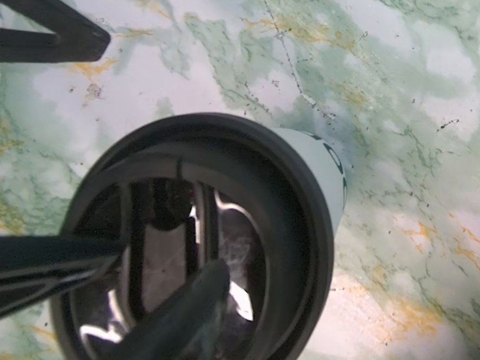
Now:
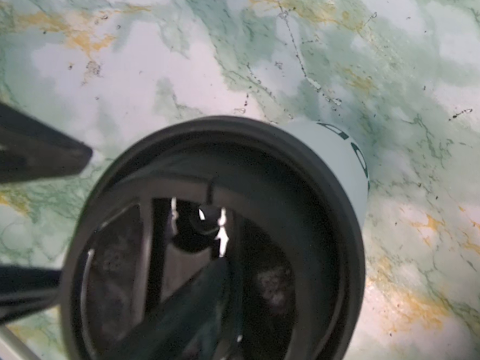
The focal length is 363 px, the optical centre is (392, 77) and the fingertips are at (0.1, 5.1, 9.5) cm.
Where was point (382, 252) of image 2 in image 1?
[376, 261]
